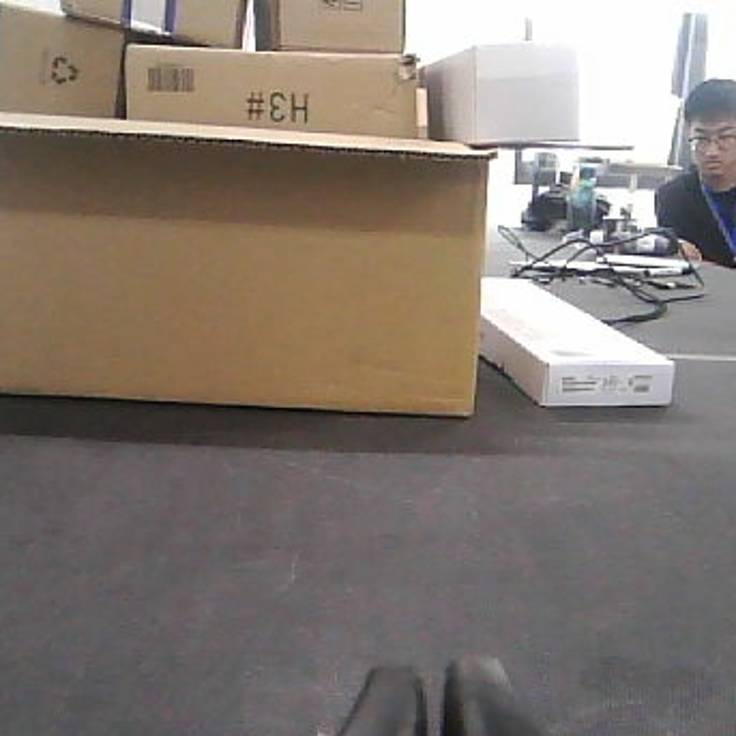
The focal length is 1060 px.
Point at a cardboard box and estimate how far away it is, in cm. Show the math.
Location: (151, 258)
Edge pixels: (179, 401), (196, 124)
Size in the image = √((196 - 179)² + (401 - 124)²) = 278 px
Physical size ≈ 24.8 cm
Distance from the camera = focal length × physical size / size in the image = 1060 × 24.8 / 278 = 94.6 cm
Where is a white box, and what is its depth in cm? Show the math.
Location: (503, 91)
Edge pixels: (500, 46), (504, 142)
Size in the image = √((504 - 500)² + (142 - 46)²) = 96 px
Physical size ≈ 7.2 cm
Distance from the camera = focal length × physical size / size in the image = 1060 × 7.2 / 96 = 79.5 cm
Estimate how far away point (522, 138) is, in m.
0.85
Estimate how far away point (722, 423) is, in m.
1.03
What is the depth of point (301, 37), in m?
1.00
